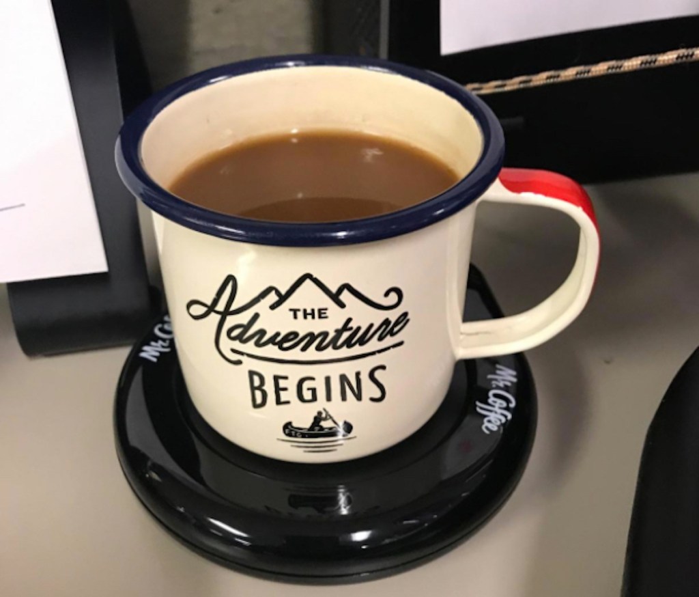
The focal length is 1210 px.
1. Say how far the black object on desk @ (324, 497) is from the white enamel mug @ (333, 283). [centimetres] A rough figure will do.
6cm.
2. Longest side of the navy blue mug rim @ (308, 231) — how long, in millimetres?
89mm.
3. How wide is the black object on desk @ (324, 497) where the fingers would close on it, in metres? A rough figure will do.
0.10m.
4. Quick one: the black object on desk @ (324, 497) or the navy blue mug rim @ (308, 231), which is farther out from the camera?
The black object on desk.
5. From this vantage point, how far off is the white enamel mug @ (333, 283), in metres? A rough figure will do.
0.28m.
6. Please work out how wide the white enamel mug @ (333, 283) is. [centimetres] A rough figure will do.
11cm.
